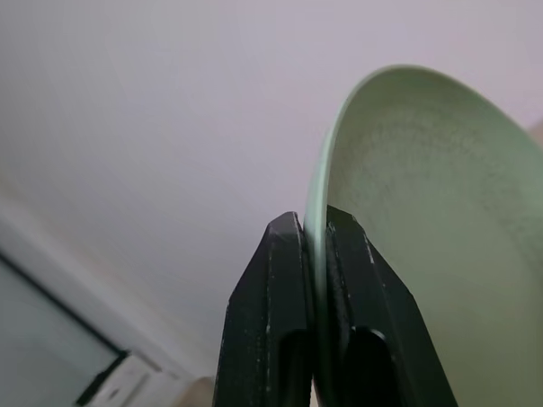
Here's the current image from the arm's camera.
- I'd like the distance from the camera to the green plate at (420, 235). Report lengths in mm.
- I'd estimate 142 mm.
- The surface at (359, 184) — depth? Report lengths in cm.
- Close to 12.9 cm.
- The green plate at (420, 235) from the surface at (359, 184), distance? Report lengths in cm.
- It's about 3.6 cm.
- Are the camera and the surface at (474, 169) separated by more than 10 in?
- no
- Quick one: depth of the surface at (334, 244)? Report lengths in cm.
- It's about 7.2 cm away.
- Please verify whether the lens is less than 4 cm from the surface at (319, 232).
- no
